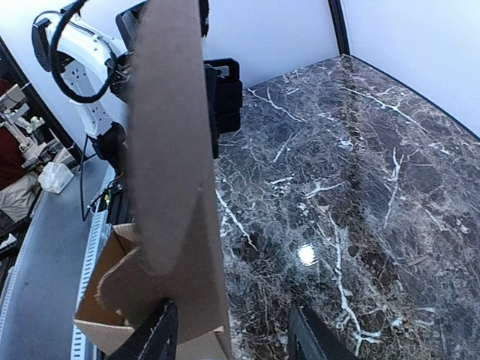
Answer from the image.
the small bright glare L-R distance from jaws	10 centimetres right
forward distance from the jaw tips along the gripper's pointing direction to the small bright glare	20 centimetres
